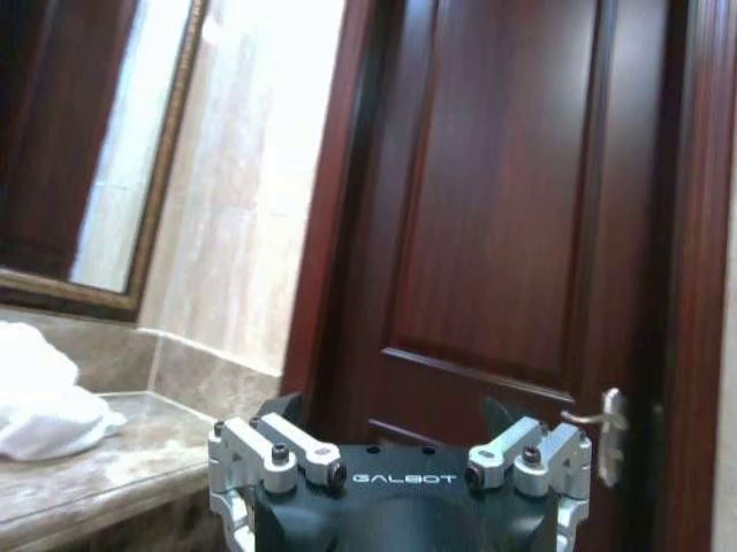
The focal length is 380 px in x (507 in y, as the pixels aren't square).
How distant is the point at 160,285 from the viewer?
92.9 cm

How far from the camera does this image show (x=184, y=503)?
23.09 inches

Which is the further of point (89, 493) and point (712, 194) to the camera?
point (712, 194)

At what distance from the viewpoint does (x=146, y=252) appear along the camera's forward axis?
2.780 feet

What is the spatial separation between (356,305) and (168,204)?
1.683ft

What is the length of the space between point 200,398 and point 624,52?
3.699 feet

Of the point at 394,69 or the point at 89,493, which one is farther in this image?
the point at 394,69

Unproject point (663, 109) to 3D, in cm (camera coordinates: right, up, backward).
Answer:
(60.5, 26.5, -77.9)

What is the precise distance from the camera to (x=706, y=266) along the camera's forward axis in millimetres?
646

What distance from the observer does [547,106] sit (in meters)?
0.87

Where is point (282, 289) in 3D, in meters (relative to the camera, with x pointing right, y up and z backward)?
(-0.215, -0.018, -0.875)

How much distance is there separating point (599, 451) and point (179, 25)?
1.31 m

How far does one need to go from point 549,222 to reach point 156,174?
89.6 centimetres

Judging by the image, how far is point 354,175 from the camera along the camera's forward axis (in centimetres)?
89.6

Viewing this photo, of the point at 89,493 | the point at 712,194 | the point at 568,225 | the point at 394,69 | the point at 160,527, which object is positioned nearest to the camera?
the point at 89,493

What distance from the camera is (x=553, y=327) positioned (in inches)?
31.27

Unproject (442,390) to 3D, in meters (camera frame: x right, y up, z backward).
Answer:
(0.152, -0.187, -0.833)

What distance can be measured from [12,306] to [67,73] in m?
0.97

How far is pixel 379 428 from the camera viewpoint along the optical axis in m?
0.85

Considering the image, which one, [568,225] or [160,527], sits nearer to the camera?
[160,527]

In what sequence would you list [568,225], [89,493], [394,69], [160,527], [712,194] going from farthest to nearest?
[394,69] → [568,225] → [712,194] → [160,527] → [89,493]

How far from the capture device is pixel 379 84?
38.41 inches

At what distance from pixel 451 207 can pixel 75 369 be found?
2.473 ft
